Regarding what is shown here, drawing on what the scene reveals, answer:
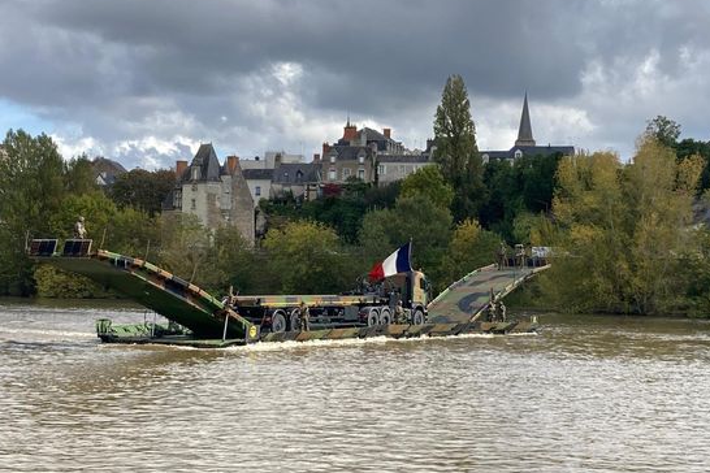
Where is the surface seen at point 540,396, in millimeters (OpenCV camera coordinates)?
(4357, 3776, 27254)

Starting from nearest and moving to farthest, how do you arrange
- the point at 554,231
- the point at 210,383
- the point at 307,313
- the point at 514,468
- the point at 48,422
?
the point at 514,468 < the point at 48,422 < the point at 210,383 < the point at 307,313 < the point at 554,231

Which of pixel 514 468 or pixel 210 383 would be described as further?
pixel 210 383

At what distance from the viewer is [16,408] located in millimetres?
23261

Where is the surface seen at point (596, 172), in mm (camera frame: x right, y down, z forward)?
(15266, -4073, 73401)

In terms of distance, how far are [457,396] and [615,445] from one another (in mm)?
6944

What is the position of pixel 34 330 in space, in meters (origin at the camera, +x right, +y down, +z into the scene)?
(-13.15, 3.87, 47.66)

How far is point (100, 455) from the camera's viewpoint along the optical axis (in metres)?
18.2

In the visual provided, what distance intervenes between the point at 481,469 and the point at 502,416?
6.08 meters

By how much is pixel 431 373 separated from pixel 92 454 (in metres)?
15.3

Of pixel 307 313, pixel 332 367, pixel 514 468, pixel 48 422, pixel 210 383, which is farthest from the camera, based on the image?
pixel 307 313

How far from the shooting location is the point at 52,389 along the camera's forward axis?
26.6 m

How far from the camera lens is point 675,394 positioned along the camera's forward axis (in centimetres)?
2852

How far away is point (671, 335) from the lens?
5181 centimetres

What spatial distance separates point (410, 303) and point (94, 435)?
29092 mm

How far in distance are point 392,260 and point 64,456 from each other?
97.6 ft

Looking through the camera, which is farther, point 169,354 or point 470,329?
point 470,329

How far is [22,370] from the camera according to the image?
30627mm

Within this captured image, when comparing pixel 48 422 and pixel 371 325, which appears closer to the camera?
pixel 48 422

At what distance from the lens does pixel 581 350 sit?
1683 inches

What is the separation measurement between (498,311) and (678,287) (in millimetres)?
22161

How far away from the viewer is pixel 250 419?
2254 centimetres

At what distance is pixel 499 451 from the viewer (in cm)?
1931
